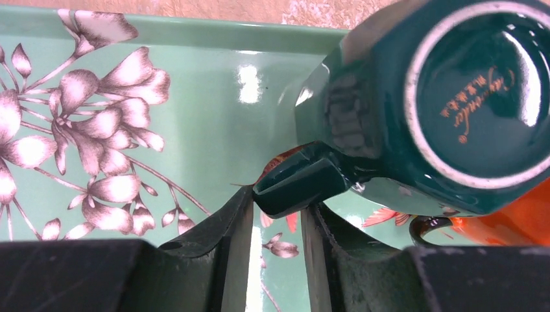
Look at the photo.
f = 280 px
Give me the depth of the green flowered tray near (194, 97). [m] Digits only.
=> 0.173
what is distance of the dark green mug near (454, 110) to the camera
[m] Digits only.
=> 0.078
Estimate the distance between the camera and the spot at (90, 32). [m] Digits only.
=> 0.158
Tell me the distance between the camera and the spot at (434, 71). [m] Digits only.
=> 0.075
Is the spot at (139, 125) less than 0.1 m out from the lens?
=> no
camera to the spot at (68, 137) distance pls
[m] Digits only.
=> 0.169
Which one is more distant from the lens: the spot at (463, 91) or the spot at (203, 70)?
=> spot at (203, 70)
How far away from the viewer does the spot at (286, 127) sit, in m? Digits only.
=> 0.182
